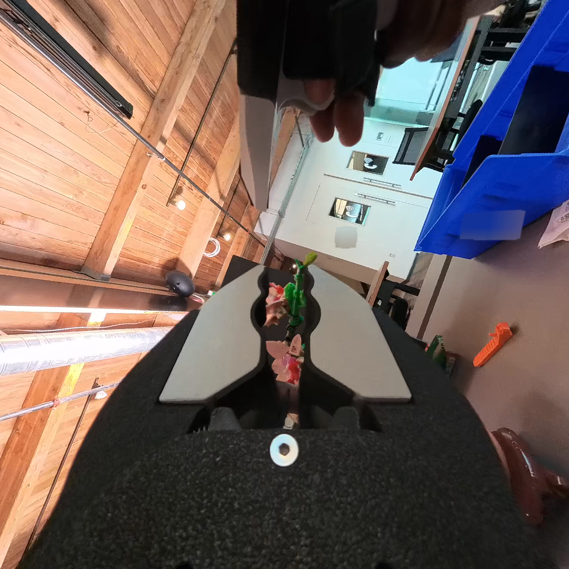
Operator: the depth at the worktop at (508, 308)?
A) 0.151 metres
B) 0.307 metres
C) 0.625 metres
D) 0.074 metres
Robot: B)
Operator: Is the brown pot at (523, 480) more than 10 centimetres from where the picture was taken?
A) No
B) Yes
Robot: B)
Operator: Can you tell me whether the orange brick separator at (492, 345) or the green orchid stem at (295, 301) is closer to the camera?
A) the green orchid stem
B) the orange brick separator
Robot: A)
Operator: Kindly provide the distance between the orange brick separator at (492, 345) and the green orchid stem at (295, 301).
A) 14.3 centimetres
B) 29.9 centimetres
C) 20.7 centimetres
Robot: B)
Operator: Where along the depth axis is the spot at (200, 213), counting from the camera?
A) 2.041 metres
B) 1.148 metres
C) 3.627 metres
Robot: C)
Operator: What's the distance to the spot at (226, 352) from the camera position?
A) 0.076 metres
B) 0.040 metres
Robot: A)
